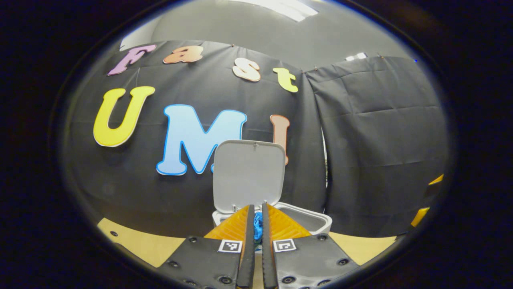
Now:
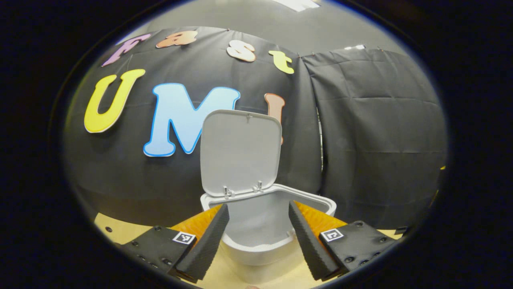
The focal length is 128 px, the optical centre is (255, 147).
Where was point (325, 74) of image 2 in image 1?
[328, 90]
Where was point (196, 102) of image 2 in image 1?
[206, 125]
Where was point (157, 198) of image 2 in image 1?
[168, 212]
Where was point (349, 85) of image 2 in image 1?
[351, 100]
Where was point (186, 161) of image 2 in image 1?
[197, 181]
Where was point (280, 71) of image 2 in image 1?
[284, 90]
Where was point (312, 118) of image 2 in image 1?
[316, 136]
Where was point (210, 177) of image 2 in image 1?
[221, 197]
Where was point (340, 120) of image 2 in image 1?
[343, 136]
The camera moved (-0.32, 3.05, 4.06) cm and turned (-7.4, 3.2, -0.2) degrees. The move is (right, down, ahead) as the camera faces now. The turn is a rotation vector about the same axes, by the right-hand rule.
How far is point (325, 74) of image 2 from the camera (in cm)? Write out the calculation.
In image 1: (328, 90)
Lens distortion: too large to triangulate
Estimated depth ≈ 84.0 cm
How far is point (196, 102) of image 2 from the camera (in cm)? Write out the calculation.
In image 1: (206, 125)
Lens distortion: too large to triangulate
Estimated depth ≈ 46.7 cm
